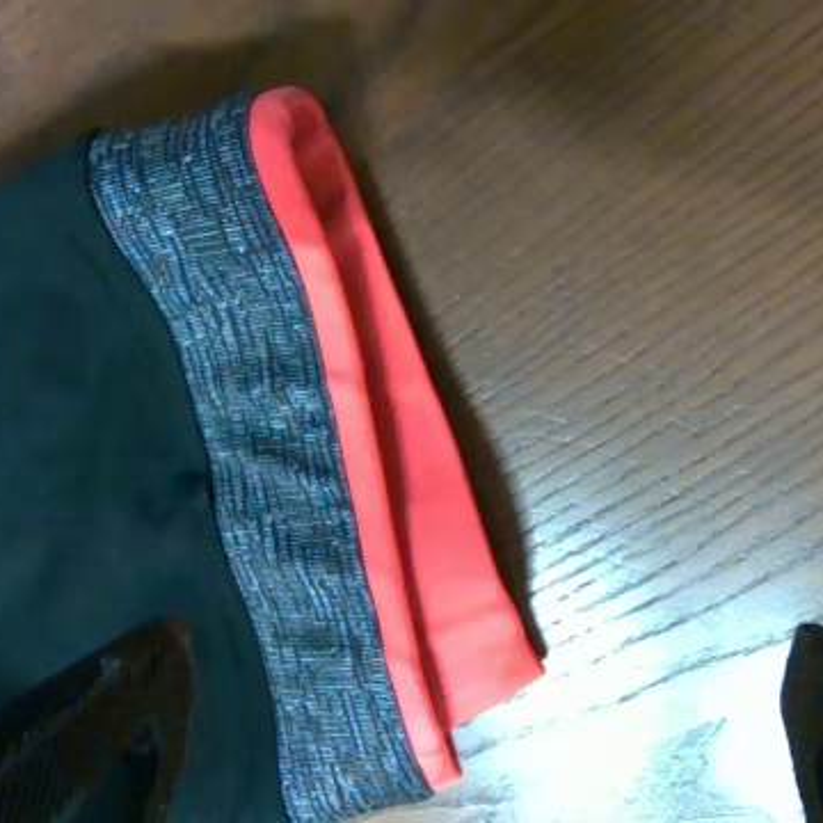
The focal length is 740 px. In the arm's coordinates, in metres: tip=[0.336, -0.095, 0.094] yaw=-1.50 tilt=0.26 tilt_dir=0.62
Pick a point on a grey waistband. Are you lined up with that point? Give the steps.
Grey waistband: at (172, 174)
Going straight down, the gripper lands at: (546, 460)
Offset right in the image ≈ -0.076 m
Offset up in the image ≈ 0.069 m
Image right, in the arm's axes = (cos(yaw), sin(yaw)) = (cos(-1.50), sin(-1.50)) = (0.071, -0.997)
Image up, in the arm's axes = (-sin(yaw), cos(yaw)) = (0.997, 0.071)
Move = offset right * image right + offset up * image up = -0.076 * (0.071, -0.997) + 0.069 * (0.997, 0.071) = (0.063, 0.081) m
Goal = tip + move = (0.336, -0.095) + (0.063, 0.081) = (0.399, -0.014) m
Length of the move = sqrt(0.063^2 + 0.081^2) = 0.103 m
Lined up (within 0.02 m)? 0.103 >= 0.02, so no
